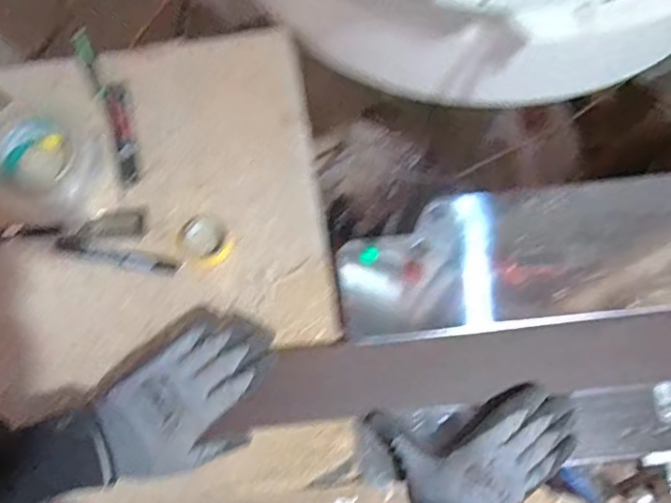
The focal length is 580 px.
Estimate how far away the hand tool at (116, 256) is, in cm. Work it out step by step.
Edges: (54, 243), (178, 269)
Actual size parallel to the image plane ≈ 13.1 cm
Size in pixels = √((178 - 54)² + (269 - 243)²) = 127 px
Depth = focal length × actual size / size in pixels = 580 × 13.1 / 127 = 59.8 cm
